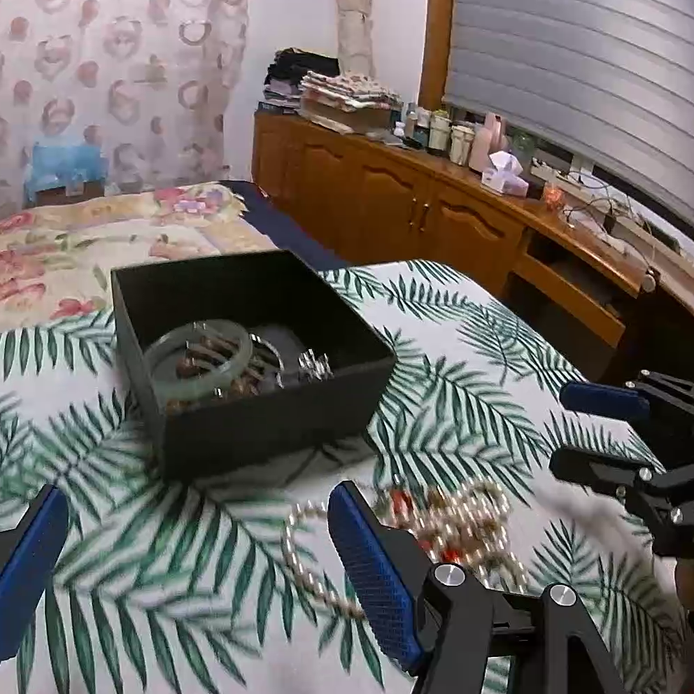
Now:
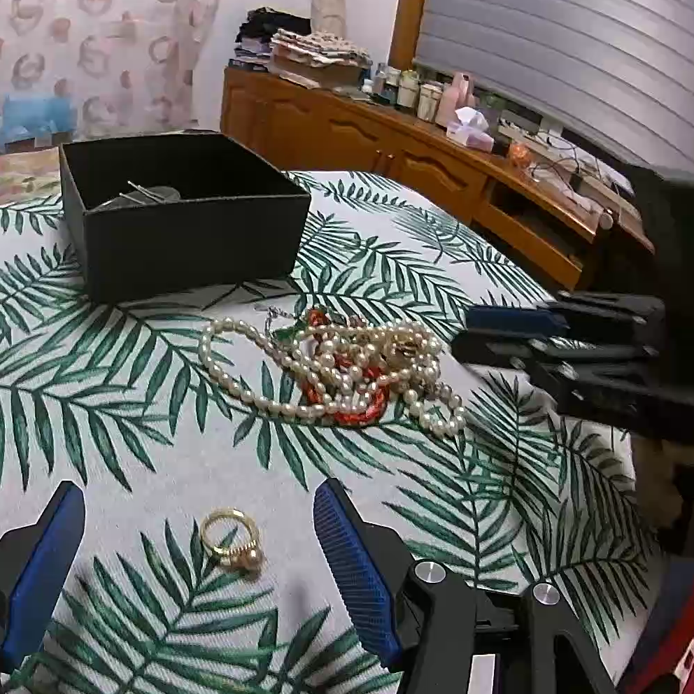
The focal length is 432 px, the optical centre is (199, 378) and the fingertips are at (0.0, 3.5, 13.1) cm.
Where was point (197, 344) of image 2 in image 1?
[280, 537]
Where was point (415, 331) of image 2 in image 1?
[488, 497]
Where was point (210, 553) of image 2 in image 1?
out of view
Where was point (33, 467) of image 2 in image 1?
[126, 684]
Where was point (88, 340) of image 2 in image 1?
[166, 533]
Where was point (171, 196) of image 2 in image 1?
[241, 344]
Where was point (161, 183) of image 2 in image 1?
[224, 316]
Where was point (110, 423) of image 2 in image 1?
[199, 637]
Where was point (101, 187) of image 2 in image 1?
[156, 313]
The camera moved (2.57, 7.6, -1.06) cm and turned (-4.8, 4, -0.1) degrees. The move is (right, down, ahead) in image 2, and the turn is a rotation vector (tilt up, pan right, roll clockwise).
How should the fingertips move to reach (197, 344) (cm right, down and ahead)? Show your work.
Same point in image 1: (280, 537)
Lens distortion: small
Without the rotation = (280, 537) rotated by (4.8, -4, 0.1) degrees = (247, 496)
Shift in y = 496 - 344 = 152 px
Pixels from centre = 496 - 378 = 118 px
Depth = (focal length · move down - pixels from centre · move ahead) / shift = (432 · 7.6 - 118 · (-1.06)) / 152 = (3283.2 - (-125.08)) / 152 = 3408.28 / 152 = 22.4 cm
Right of the camera = (x - centre x) · depth / focal length = (197 - 199) · 22.4 / 432 = -0.1 cm
Down from the camera = (y - centre y) · depth / focal length = (344 - 378) · 22.4 / 432 = -1.8 cm
From the fingertips = (right, down, depth) - fingertips = (-0.1, -1.8, 22.4) - (0.0, 3.5, 13.1) = (-0.1, -5.3, 9.3) cm
Between the fingers? no
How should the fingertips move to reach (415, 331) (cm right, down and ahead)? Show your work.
Same point in image 1: (488, 497)
Lens distortion: too large to triangulate
Estimated depth ≈ 22.4 cm
Right of the camera ≈ 12.4 cm
Down from the camera ≈ -2.7 cm
From the fingertips = (right, down, depth) - fingertips = (12.4, -2.7, 22.4) - (0.0, 3.5, 13.1) = (12.4, -6.2, 9.3) cm
Between the fingers? no
